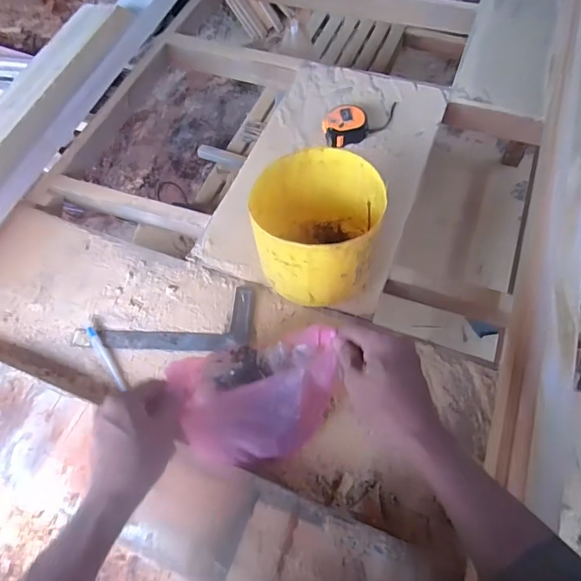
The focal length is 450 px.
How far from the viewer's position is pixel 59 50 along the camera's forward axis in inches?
30.75

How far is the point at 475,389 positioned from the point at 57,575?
0.488 meters

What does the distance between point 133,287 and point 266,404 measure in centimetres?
30.3

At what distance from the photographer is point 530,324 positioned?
534mm

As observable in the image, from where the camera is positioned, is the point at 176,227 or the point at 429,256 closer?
the point at 176,227

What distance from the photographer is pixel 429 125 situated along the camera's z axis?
32.42 inches

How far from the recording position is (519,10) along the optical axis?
3.372ft

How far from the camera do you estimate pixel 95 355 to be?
2.040 ft

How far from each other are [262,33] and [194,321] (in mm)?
2150

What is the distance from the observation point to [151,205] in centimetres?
78.4

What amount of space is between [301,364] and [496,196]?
150.7cm

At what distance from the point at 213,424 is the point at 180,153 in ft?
5.480

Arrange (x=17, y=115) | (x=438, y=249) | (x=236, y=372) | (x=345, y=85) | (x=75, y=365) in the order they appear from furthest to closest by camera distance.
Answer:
1. (x=438, y=249)
2. (x=345, y=85)
3. (x=17, y=115)
4. (x=75, y=365)
5. (x=236, y=372)

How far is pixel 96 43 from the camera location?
829mm

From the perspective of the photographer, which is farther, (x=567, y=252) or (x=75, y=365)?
(x=75, y=365)

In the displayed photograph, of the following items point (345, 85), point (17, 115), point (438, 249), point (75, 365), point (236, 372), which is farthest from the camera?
point (438, 249)

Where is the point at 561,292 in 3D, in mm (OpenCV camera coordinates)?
(302, 3, 504)

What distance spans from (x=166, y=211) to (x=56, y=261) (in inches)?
7.51

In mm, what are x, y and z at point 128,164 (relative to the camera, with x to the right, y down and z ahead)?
(-685, -533, 1906)

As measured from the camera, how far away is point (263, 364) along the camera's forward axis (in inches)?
20.32

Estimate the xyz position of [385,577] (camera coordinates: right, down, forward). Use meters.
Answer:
(0.097, 0.294, 0.461)

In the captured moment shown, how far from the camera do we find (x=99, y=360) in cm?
61.8
